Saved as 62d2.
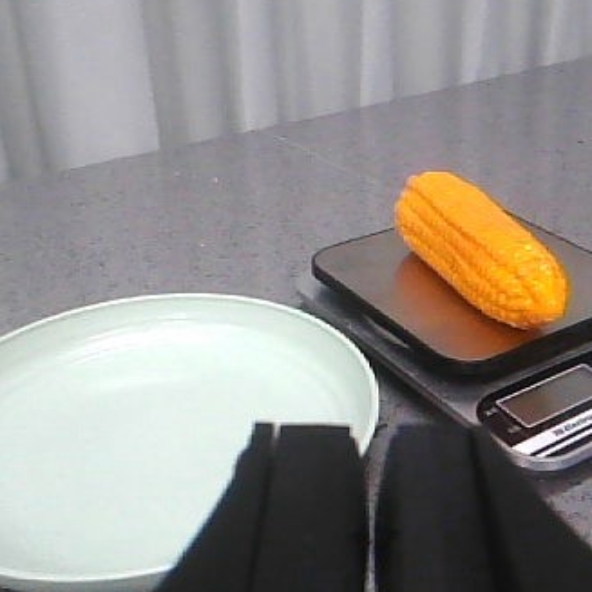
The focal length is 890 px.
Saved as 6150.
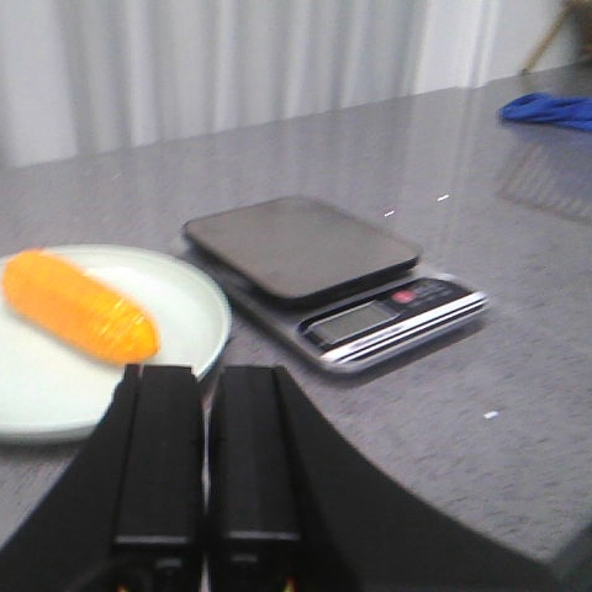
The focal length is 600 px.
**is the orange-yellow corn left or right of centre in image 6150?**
left

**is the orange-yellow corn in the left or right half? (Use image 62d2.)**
right

